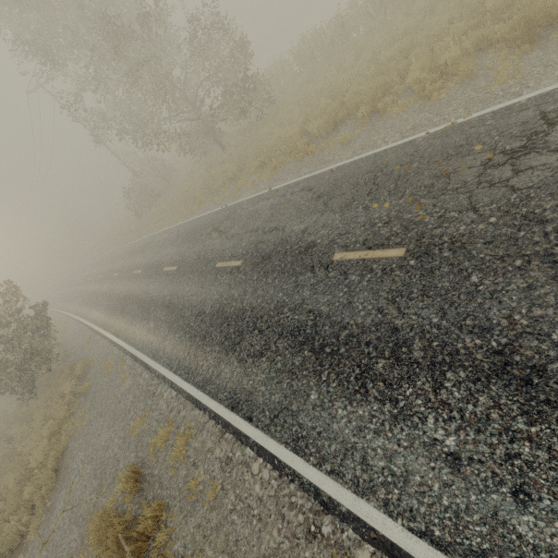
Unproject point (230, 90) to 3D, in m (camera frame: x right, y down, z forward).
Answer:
(-2.97, -11.53, 18.22)

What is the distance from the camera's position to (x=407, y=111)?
832 cm

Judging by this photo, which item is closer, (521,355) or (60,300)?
(521,355)

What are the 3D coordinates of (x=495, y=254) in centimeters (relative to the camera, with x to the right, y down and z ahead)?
(288, -33, 394)

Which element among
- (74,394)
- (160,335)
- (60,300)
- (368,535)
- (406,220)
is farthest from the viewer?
(60,300)

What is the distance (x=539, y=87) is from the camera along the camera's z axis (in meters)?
5.58

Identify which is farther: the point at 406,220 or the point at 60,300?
the point at 60,300

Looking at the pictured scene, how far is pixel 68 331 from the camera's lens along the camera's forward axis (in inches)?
835

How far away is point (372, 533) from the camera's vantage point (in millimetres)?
3156

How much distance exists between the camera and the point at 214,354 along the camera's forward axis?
274 inches

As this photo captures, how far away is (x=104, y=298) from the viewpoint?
18475 mm

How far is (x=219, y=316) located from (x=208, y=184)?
13.5m

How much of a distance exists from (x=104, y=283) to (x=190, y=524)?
20.4 m

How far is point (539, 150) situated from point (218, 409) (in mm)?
6992

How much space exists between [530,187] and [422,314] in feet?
7.80

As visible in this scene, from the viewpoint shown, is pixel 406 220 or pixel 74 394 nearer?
pixel 406 220

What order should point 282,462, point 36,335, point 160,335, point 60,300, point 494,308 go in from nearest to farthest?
point 494,308 → point 282,462 → point 160,335 → point 36,335 → point 60,300

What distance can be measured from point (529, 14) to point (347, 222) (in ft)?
18.3

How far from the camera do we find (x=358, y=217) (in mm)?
6391

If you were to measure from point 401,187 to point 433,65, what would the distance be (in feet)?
15.4

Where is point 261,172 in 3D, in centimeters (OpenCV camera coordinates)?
(-80, -493, 1372)

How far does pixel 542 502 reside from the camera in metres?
2.48
